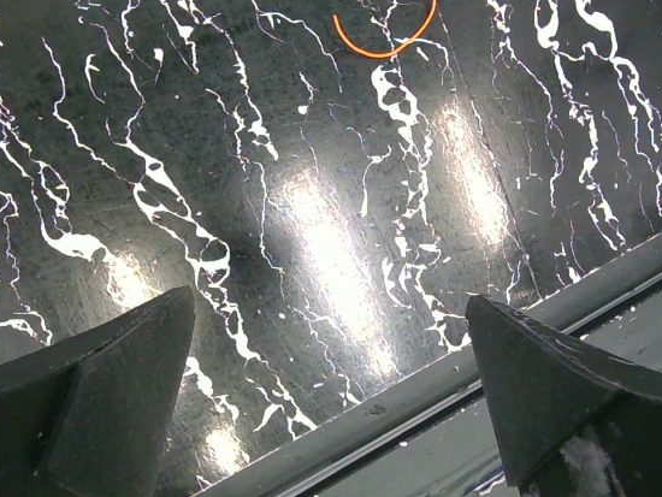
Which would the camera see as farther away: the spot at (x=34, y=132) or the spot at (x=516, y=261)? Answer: the spot at (x=516, y=261)
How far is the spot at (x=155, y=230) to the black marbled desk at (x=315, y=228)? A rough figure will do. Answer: 99 millimeters
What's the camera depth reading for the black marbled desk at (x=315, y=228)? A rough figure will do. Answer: 307 millimeters
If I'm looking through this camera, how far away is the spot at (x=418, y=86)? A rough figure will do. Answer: 313 millimeters
